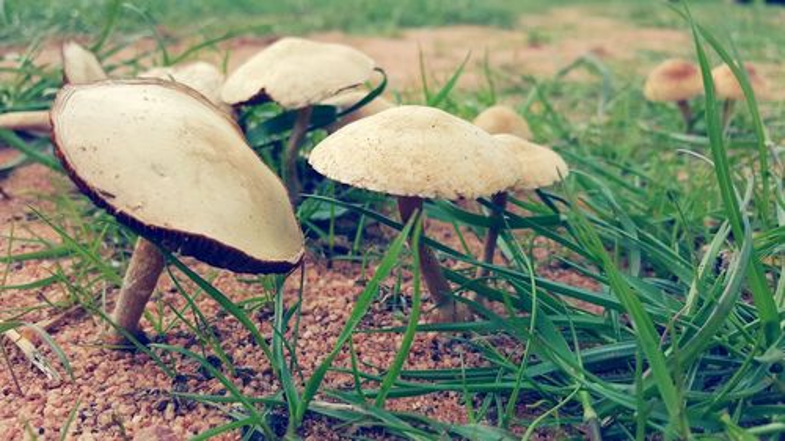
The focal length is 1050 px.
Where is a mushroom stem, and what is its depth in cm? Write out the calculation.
Pixel: (432, 269)
Edge pixels: (402, 196), (452, 319)
Span in pixels = √((452 − 402)² + (319 − 196)²) = 133 px
Physical span ≈ 2.9 cm
Distance = focal length × physical span / span in pixels = 1050 × 2.9 / 133 = 22.9 cm
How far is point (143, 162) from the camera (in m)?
0.193
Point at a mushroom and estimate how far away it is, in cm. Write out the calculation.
Pixel: (171, 182)
Edge pixels: (62, 91), (288, 270)
Span in pixels = √((288 − 62)² + (270 − 91)²) = 288 px
Physical span ≈ 5.4 cm
Distance = focal length × physical span / span in pixels = 1050 × 5.4 / 288 = 19.7 cm
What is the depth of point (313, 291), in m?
0.254
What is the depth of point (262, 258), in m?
0.196
